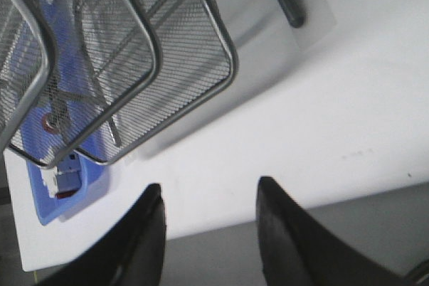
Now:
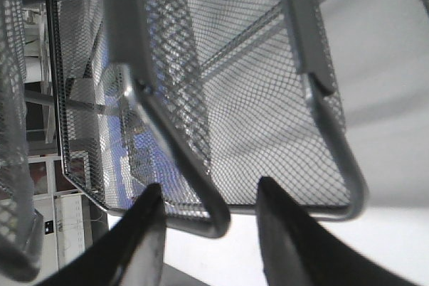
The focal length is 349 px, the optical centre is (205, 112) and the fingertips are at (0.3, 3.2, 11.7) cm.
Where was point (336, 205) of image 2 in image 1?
[223, 79]
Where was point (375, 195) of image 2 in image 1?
[248, 91]
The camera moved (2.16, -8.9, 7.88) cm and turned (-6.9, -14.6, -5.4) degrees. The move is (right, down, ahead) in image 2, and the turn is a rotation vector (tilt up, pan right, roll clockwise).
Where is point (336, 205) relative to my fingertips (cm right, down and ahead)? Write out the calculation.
Match in image 1: (223, 79)
Lens distortion: small
With the camera's turn undone = (223, 79) rotated by (6.9, 14.6, 5.4) degrees = (322, 39)
Disparity in y = 39 - 205 = -166 px
Pixels from centre = 39 - 112 = -73 px
Depth = (focal length · move down - pixels from centre · move ahead) / disparity = (349 · (-8.9) - (-73) · 7.88) / (-166) = (-3106.1 - (-575.24)) / (-166) = -2530.86 / (-166) = 15.2 cm
Right of the camera = (x - centre x) · depth / focal length = (336 - 205) · 15.2 / 349 = 5.7 cm
Down from the camera = (y - centre y) · depth / focal length = (205 - 112) · 15.2 / 349 = 4.1 cm
From the fingertips = (right, down, depth) - fingertips = (5.7, 4.1, 15.2) - (0.3, 3.2, 11.7) = (5.4, 0.9, 3.5) cm
Between the fingers? no
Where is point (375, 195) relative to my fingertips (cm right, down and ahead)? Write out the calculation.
Match in image 1: (248, 91)
Lens distortion: small
With the camera's turn undone = (248, 91) rotated by (6.9, 14.6, 5.4) degrees = (349, 54)
Disparity in y = 54 - 195 = -141 px
Pixels from centre = 54 - 112 = -58 px
Depth = (focal length · move down - pixels from centre · move ahead) / disparity = (349 · (-8.9) - (-58) · 7.88) / (-141) = (-3106.1 - (-457.04)) / (-141) = -2649.06 / (-141) = 18.8 cm
Right of the camera = (x - centre x) · depth / focal length = (375 - 205) · 18.8 / 349 = 9.2 cm
Down from the camera = (y - centre y) · depth / focal length = (195 - 112) · 18.8 / 349 = 4.5 cm
From the fingertips = (right, down, depth) - fingertips = (9.2, 4.5, 18.8) - (0.3, 3.2, 11.7) = (8.9, 1.3, 7.1) cm
Between the fingers? no
